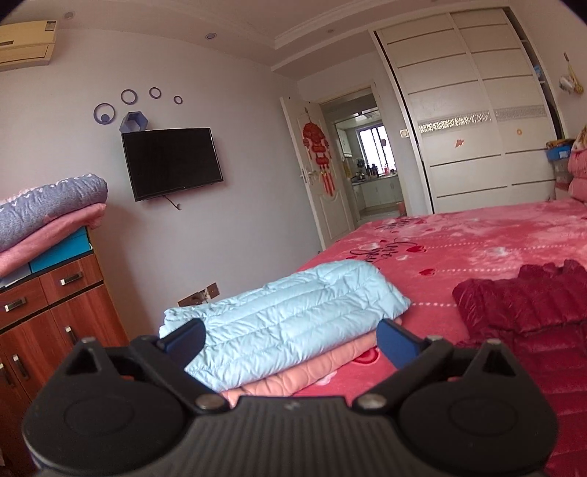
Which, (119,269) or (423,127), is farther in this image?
(423,127)

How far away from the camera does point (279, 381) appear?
1.279 feet

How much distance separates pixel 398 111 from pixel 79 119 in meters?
2.64

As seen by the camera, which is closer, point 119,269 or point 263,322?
point 263,322

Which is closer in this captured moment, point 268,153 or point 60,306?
point 60,306

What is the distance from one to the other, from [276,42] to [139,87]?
4.927 ft

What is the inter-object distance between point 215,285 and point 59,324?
3.485 feet

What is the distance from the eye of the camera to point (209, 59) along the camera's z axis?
5.703 ft

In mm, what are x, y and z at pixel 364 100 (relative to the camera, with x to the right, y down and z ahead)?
(846, -1826, 2725)

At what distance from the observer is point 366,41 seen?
2027 mm

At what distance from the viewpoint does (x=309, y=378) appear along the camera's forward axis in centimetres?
40.1

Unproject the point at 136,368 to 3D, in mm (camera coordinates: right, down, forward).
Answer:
(-54, 38, 79)

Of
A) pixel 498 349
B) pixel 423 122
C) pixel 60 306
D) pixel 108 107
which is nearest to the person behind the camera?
pixel 498 349

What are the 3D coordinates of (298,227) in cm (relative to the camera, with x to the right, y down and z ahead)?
(5.9, -27.1, 241.2)

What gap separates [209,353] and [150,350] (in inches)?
12.42

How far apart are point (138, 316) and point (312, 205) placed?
183.7cm

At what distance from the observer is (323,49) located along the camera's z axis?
7.014ft

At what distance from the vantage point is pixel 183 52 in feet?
5.05

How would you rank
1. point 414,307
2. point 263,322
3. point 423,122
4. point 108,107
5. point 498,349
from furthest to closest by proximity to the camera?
point 423,122, point 108,107, point 414,307, point 263,322, point 498,349

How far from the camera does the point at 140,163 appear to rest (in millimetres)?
1263

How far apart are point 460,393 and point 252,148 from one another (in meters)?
2.22

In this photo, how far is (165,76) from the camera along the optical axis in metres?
1.44

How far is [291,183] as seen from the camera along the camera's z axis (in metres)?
2.40
